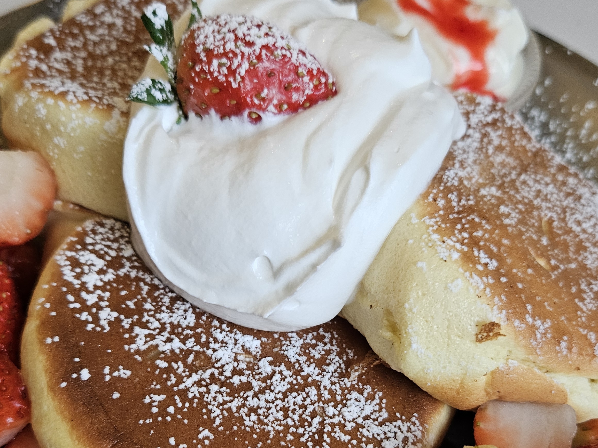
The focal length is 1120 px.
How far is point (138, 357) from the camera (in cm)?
25.8
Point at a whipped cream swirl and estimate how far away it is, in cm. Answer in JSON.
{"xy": [288, 170], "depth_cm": 25.7}
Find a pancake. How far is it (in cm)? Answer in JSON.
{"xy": [214, 412], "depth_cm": 25.2}
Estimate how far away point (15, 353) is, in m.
0.268
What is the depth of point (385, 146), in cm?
26.1
